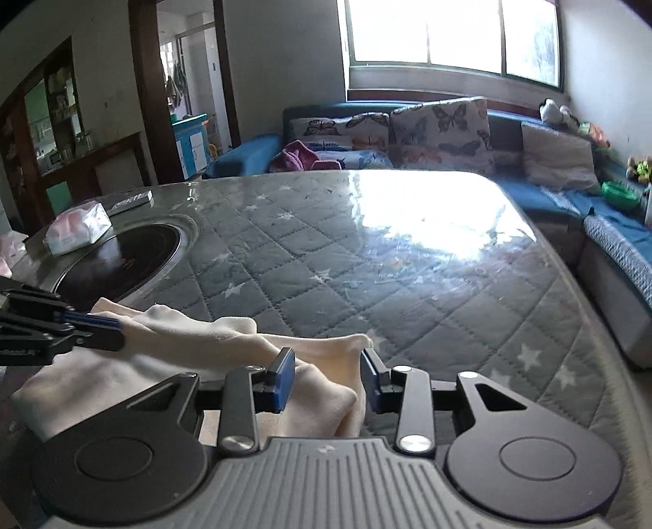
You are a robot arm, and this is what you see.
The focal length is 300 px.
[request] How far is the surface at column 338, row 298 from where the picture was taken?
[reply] 27.3 centimetres.
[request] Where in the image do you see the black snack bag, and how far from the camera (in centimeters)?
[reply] I can't spot any black snack bag.
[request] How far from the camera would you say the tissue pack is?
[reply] Roughly 40.4 centimetres from the viewpoint.
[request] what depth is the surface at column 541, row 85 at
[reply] Its depth is about 177.3 centimetres.
